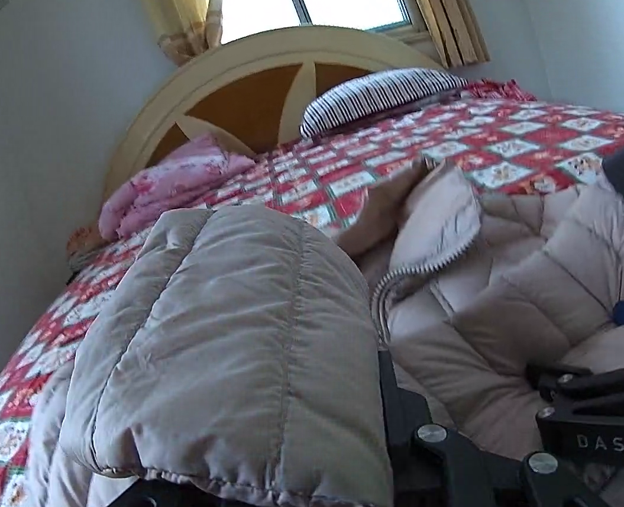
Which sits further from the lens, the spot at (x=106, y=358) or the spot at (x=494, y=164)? The spot at (x=494, y=164) is farther.
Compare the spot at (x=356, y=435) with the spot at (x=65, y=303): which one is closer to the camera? The spot at (x=356, y=435) is nearer the lens.
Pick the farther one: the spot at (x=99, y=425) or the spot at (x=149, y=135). That would be the spot at (x=149, y=135).
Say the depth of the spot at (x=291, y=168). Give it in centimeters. Estimated at 88.3 centimetres.
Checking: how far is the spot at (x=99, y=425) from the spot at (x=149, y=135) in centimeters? ~157.4 centimetres
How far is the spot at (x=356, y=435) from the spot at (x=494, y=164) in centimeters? Just about 47.9 centimetres.
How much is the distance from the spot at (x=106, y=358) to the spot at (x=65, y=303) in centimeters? Best guess: 83.2 centimetres.
